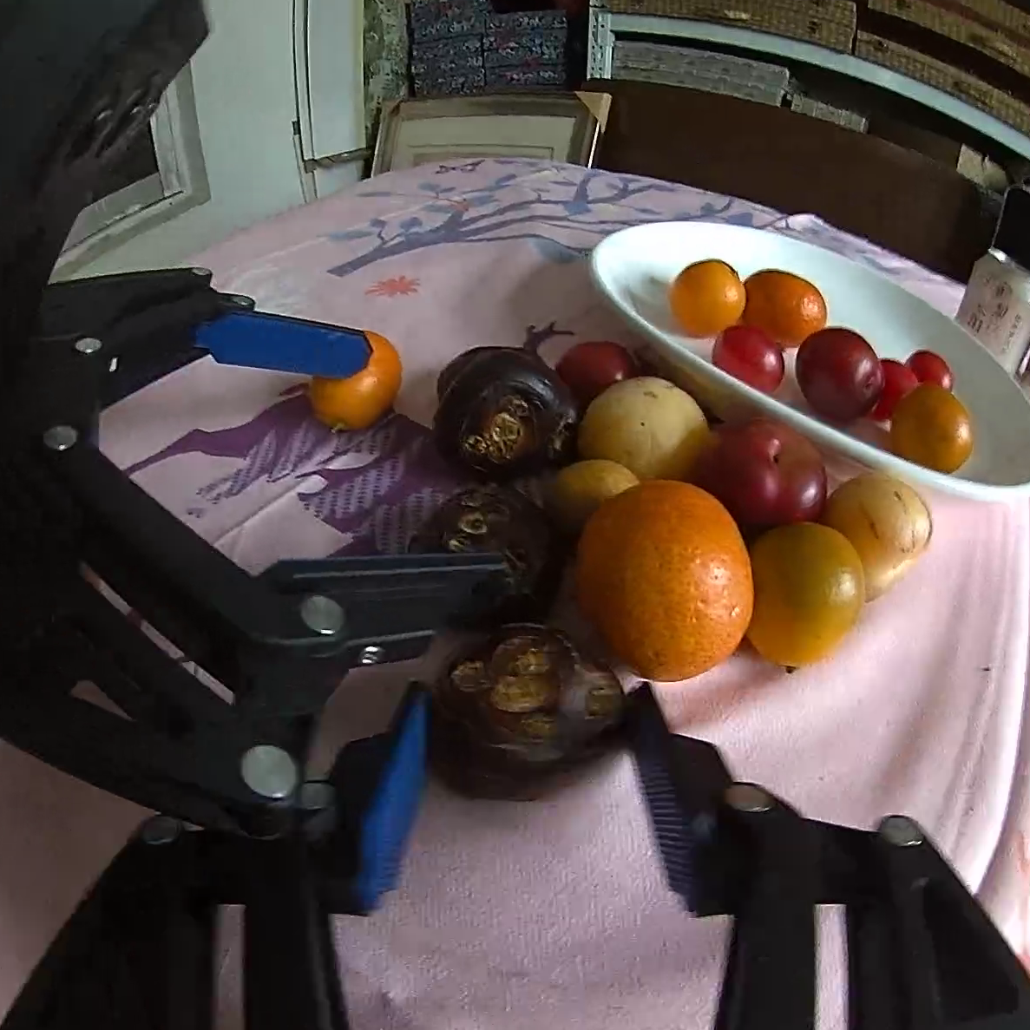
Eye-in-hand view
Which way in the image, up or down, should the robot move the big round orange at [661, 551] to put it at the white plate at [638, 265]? up
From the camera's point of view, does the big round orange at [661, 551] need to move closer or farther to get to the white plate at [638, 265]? farther
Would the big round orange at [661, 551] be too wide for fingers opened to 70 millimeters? no
